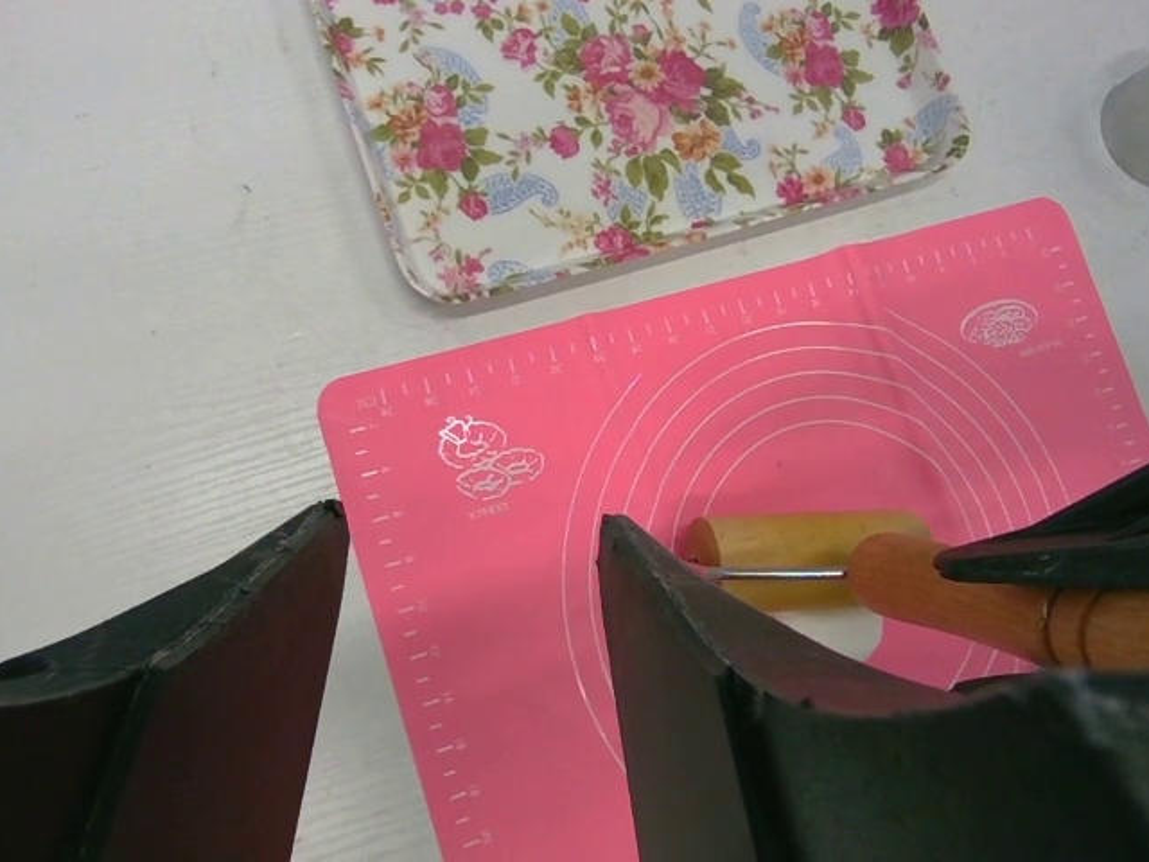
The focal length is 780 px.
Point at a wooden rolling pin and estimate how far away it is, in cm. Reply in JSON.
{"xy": [1110, 629], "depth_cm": 17.1}
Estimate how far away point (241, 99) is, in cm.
34.1
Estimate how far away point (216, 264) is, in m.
0.329
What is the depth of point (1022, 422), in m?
0.384
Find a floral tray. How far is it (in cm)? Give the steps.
Location: (591, 133)
Endpoints: (361, 150), (963, 150)
Size in pixels = 963 - 361 = 602 px
Real size ≈ 29.7 cm
Distance from the camera = focal length · real size / size in pixels = 780 · 29.7 / 602 = 38.5 cm
